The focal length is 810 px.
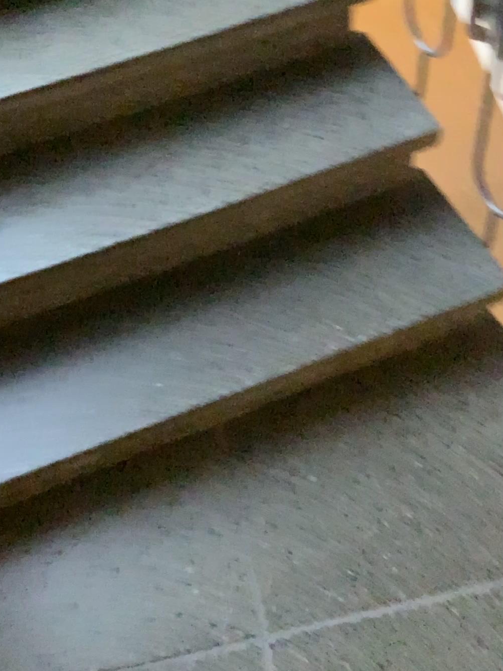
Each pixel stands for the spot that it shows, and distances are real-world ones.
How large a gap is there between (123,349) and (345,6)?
0.81 meters

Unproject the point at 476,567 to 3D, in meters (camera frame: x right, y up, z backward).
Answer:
(0.37, -0.38, -1.37)

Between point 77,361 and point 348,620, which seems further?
point 77,361

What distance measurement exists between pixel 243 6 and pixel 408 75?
14.6 inches

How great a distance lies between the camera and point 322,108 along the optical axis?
5.32ft

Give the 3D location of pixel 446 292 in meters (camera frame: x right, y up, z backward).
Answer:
(0.36, 0.08, -1.52)

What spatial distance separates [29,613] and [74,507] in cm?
19

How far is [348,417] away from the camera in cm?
155

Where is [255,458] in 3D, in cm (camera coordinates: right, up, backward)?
(1, -23, -152)

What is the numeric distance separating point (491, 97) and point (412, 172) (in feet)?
0.72

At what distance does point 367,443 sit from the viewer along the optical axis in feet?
4.96

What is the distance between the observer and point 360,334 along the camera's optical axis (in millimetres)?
1491

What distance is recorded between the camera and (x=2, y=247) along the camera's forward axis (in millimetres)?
1488

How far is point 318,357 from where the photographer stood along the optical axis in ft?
4.83

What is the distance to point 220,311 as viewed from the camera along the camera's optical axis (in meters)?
1.55

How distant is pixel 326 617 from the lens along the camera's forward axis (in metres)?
1.34

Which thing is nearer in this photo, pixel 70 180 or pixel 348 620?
pixel 348 620

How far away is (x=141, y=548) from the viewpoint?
4.72 ft

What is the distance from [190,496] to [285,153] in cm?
67

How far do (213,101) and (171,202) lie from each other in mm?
302
